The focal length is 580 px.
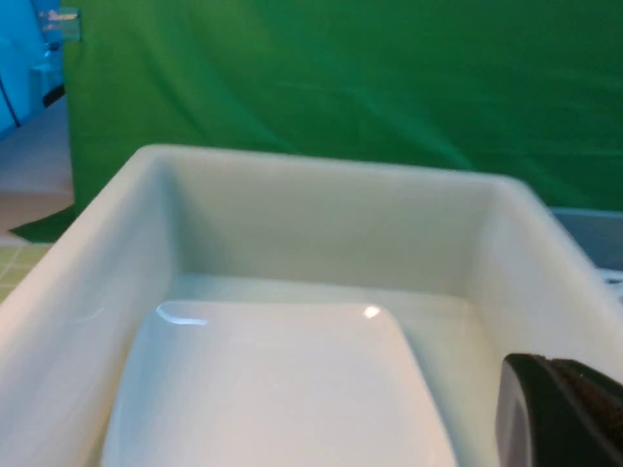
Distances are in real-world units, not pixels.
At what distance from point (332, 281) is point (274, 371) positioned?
6.27 inches

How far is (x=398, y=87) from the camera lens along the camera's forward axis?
2.004ft

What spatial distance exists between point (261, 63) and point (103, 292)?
0.291 metres

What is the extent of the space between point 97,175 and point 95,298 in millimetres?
275

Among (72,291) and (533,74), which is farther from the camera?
(533,74)

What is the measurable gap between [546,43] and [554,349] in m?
0.335

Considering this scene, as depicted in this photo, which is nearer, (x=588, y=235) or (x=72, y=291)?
(x=72, y=291)

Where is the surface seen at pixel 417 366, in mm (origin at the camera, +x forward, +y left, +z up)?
(497, -91, -114)

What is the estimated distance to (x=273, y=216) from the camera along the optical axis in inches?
22.98

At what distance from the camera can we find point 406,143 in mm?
640

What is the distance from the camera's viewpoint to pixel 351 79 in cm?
60.4

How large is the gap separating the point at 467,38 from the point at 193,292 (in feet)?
1.223

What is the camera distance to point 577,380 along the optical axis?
3.92 inches

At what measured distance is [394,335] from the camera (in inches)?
20.94

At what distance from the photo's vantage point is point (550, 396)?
94mm

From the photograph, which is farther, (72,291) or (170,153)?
(170,153)

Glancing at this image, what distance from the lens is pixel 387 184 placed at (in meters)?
0.570

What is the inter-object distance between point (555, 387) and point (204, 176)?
1.629 feet

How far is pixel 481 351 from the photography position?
0.540m

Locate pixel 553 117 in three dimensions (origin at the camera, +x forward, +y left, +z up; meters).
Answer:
(0.639, -0.265, 0.127)

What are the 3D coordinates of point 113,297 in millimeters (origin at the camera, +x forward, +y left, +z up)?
(437, 146, -47)
